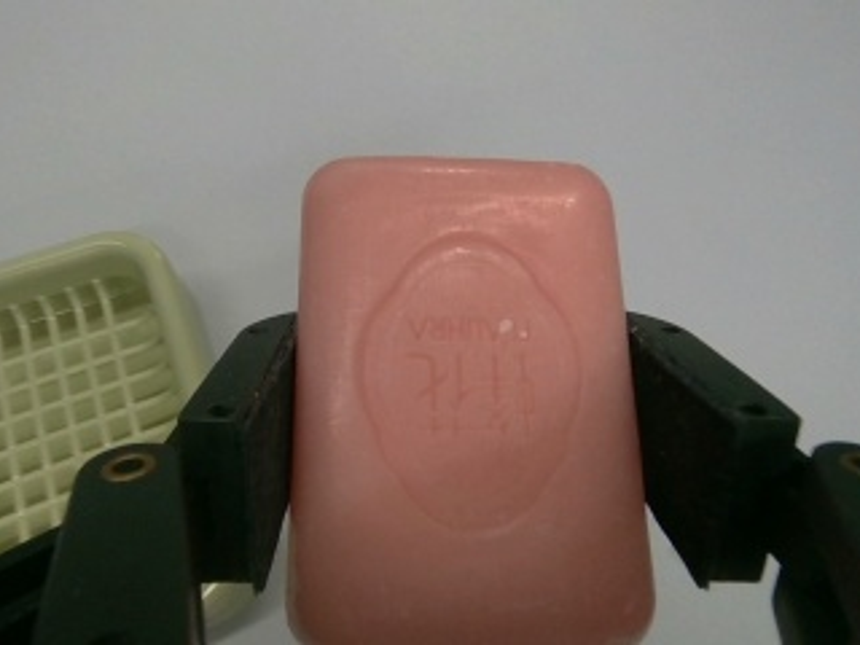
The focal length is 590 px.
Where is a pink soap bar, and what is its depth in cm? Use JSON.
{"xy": [471, 544], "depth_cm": 7.7}
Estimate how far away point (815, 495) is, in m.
0.063
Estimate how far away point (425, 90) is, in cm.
26.7
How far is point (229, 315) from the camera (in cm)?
21.3
